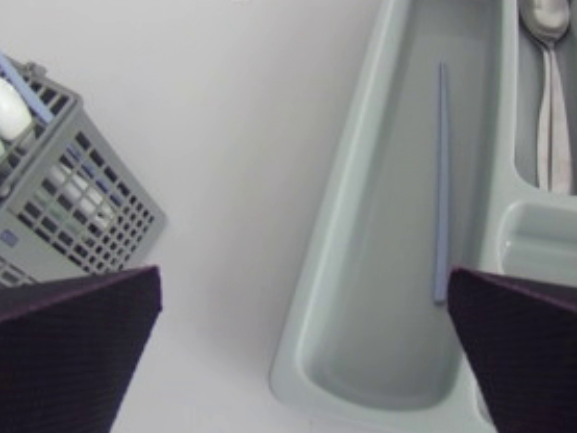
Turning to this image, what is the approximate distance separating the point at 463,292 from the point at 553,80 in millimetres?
259

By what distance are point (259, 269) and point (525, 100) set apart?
208mm

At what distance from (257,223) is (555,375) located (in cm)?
23.9

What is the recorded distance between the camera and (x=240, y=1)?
1.359 feet

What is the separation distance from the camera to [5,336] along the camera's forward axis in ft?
0.17

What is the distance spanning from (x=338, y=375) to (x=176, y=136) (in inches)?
8.26

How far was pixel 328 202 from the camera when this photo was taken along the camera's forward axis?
238 millimetres

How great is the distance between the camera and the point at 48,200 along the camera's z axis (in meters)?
0.21

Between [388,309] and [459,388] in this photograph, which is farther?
[388,309]

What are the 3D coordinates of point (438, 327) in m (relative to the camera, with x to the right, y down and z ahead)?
(0.077, 0.060, 0.235)

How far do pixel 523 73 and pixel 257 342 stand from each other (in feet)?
0.83

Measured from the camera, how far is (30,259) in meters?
0.21

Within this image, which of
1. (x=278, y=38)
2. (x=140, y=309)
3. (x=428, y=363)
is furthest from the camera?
(x=278, y=38)

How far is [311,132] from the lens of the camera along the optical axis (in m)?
0.32

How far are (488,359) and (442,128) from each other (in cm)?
23.2

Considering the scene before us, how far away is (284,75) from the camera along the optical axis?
350 mm

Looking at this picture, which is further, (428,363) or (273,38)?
(273,38)

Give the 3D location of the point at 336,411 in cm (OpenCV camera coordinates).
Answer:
(2.0, 8.8, 19.9)

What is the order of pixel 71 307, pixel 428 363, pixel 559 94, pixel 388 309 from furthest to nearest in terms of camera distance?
1. pixel 559 94
2. pixel 388 309
3. pixel 428 363
4. pixel 71 307

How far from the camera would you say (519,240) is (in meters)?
0.23

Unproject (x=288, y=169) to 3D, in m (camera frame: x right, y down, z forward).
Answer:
(0.000, -0.030, 0.307)

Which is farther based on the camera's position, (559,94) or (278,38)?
(278,38)

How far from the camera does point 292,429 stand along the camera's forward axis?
229 millimetres
